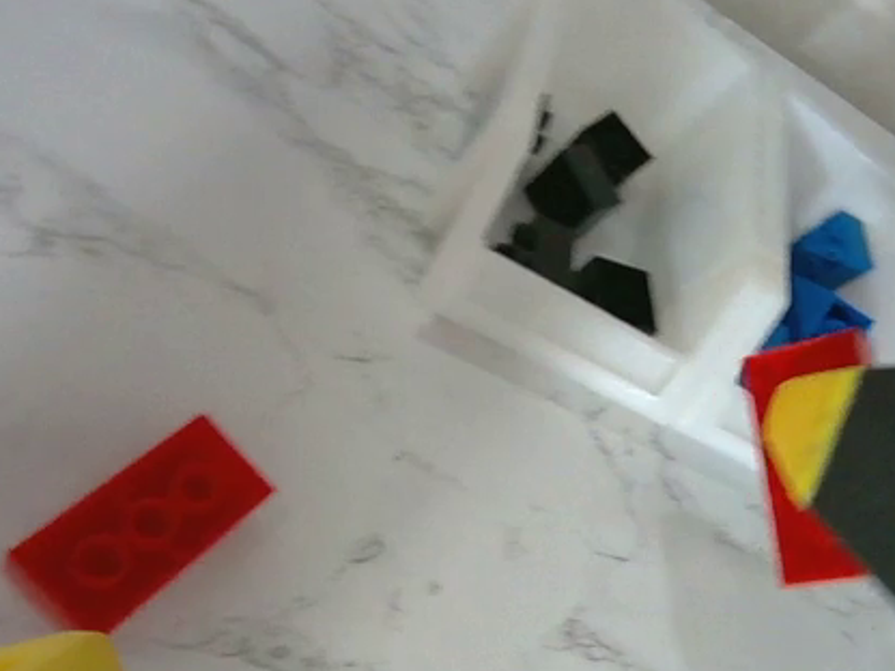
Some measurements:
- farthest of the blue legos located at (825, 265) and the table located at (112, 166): the blue legos
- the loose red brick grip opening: 1.2in
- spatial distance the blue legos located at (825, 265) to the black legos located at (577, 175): 6.4in
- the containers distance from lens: 12.3in
